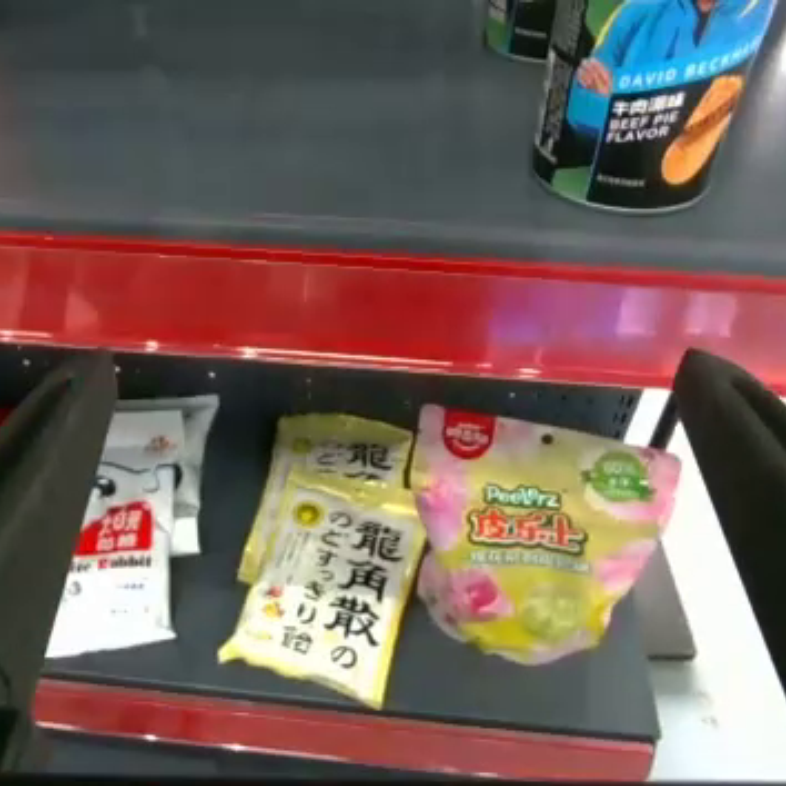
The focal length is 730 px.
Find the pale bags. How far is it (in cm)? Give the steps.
Position in the image: (338, 556)
Edge pixels: (301, 677), (359, 481)
Size in pixels = √((359 − 301)² + (677 − 481)²) = 204 px
True size ≈ 18.0 cm
Depth = focal length × true size ÷ size in pixels = 730 × 18.0 ÷ 204 = 64.4 cm
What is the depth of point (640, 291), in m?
0.24
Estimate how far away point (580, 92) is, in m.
0.23
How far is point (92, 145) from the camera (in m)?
0.30
